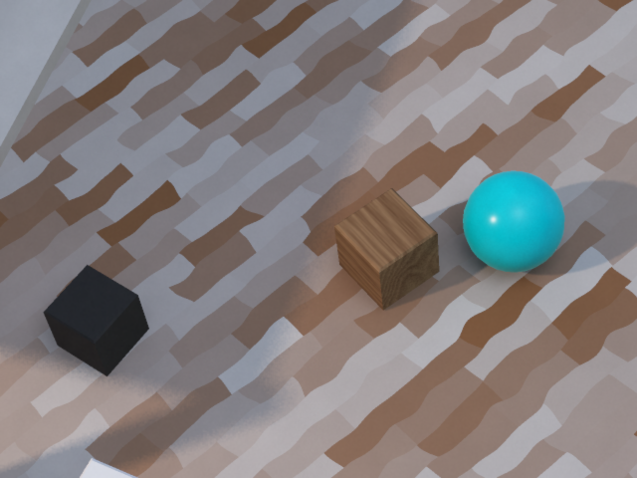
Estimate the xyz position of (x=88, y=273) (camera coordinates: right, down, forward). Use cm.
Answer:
(-10.5, 1.6, 72.3)

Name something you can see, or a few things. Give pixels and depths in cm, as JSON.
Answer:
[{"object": "ball", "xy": [514, 221], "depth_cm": 70.5}]

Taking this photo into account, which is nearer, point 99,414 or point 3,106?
point 99,414

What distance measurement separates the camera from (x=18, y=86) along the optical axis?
820 mm

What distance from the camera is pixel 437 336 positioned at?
0.724 meters

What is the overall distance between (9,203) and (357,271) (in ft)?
0.602

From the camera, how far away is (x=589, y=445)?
26.99 inches

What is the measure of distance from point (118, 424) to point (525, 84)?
26.8 centimetres

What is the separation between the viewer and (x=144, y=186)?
0.788 meters

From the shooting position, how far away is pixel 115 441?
2.320ft

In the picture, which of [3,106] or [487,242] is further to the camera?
[3,106]

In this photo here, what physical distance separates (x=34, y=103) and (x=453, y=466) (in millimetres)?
300

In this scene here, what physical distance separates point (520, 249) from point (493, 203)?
0.077 feet

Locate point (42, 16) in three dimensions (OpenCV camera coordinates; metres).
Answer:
(-0.147, -0.118, 0.847)

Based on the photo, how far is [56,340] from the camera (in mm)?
733

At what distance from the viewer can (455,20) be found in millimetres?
833

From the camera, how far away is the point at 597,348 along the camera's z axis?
713 mm
